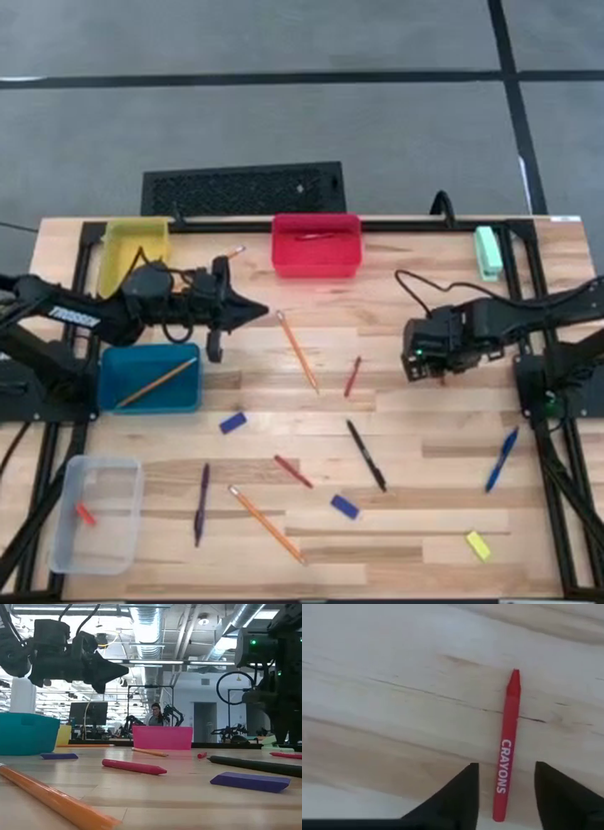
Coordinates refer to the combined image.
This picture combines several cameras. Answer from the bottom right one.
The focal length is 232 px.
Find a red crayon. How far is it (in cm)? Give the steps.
Pixel: (505, 746)
Opposite edges: (498, 822), (516, 669)
Size in the image = sqrt((516 - 498)^2 + (822 - 669)^2) = 154 px
True size: about 9.0 cm
Distance from the camera = focal length * true size / size in the image = 232 * 9.0 / 154 = 13.6 cm
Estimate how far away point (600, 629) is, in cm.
12.2
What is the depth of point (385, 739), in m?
0.137
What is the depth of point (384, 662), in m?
0.129
